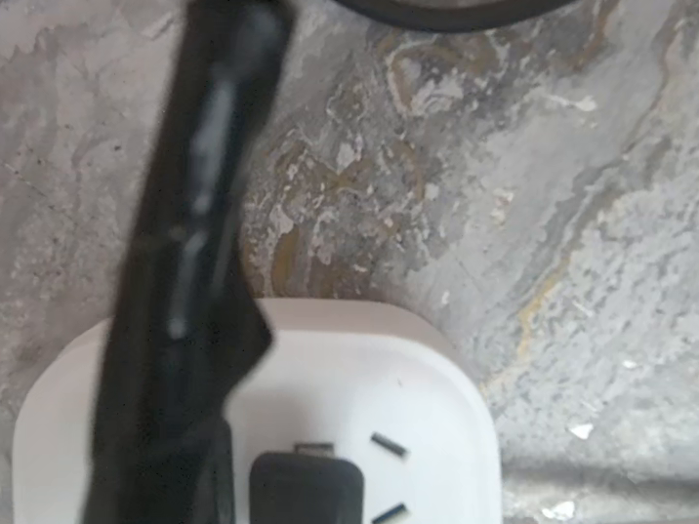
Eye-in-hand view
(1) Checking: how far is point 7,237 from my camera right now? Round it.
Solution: Looks like 6 in.
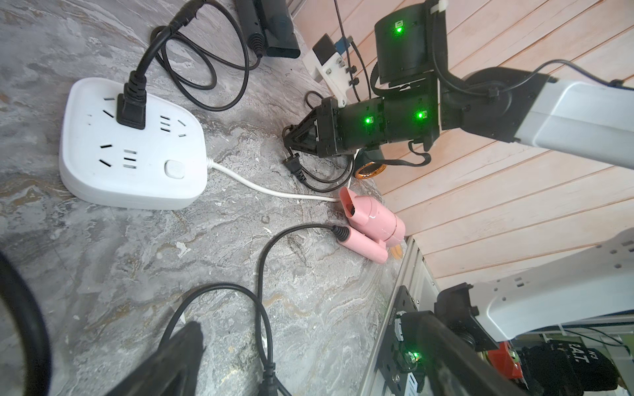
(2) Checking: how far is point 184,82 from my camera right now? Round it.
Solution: Looks like 10 in.
